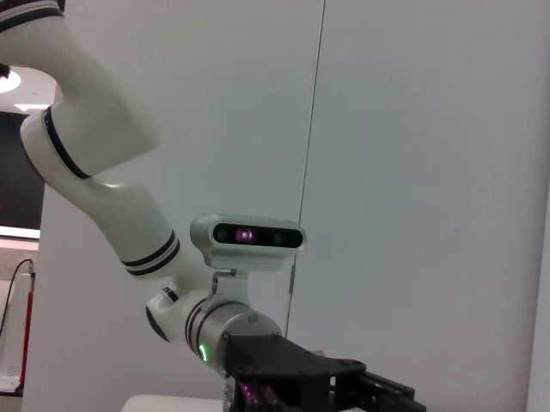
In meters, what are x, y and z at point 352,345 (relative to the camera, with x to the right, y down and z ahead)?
(0.122, 0.235, 0.887)

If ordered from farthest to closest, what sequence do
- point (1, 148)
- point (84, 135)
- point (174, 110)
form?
point (1, 148) > point (174, 110) > point (84, 135)

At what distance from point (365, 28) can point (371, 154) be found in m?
0.21

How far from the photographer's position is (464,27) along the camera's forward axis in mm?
903

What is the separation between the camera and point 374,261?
0.89 metres

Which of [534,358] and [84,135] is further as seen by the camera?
[534,358]

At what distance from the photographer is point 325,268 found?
2.895ft

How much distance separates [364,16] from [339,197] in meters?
0.31

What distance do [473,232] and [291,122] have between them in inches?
14.36

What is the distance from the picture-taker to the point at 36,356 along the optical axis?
86.1 centimetres

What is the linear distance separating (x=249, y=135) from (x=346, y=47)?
222 millimetres

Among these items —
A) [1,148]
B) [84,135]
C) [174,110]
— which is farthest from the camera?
[1,148]

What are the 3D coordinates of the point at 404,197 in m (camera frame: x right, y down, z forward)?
(0.211, -0.016, 0.891)

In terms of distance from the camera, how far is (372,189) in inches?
34.93

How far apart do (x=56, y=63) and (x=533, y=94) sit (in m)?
0.80

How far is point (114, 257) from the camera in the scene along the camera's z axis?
869 mm

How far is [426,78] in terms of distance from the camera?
89.6 cm

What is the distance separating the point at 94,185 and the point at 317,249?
1.581 ft

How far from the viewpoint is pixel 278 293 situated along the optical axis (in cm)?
88.0

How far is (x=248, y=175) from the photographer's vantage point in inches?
34.42

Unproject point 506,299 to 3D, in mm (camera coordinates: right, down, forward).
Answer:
(389, 160, 907)

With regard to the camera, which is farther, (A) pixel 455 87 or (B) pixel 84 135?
(A) pixel 455 87

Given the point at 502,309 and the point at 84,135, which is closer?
the point at 84,135
